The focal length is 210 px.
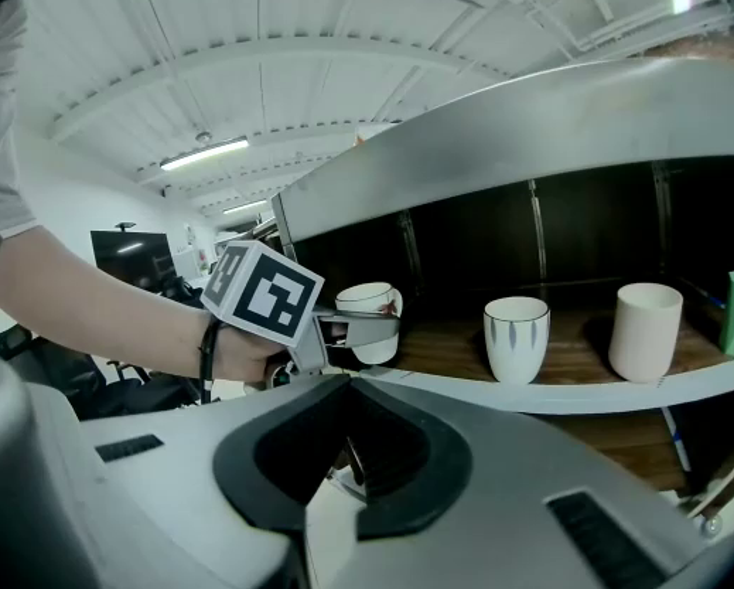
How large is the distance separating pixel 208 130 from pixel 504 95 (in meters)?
3.422

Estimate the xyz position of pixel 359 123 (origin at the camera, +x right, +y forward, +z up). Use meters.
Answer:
(-0.093, 2.926, 2.837)

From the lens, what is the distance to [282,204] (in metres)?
0.278

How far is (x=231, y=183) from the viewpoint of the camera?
135.33 inches

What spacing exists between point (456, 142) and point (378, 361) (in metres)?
0.258

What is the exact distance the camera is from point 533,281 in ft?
1.623

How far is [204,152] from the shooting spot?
1.779 metres

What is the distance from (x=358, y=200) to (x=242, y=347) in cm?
18.0

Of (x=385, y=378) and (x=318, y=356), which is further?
(x=385, y=378)

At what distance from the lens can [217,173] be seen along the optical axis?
3103mm

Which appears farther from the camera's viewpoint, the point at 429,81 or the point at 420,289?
the point at 429,81

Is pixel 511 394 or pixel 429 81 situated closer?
pixel 511 394

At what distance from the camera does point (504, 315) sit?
0.247m

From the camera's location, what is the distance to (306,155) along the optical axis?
356.7 centimetres

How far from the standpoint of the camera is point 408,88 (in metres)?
2.163

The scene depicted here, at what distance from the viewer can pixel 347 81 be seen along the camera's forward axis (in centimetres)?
183.5

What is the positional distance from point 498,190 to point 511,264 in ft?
0.650

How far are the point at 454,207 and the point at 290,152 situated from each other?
3.974 m

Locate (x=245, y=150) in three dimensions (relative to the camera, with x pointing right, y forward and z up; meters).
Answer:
(-1.982, 2.718, 2.314)

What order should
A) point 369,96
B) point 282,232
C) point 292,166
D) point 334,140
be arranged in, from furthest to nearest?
1. point 292,166
2. point 334,140
3. point 369,96
4. point 282,232

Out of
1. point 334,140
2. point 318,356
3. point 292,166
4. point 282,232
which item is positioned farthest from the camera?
point 292,166

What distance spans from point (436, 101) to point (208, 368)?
4.171m

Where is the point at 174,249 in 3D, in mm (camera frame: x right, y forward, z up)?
(-3185, 2734, 673)
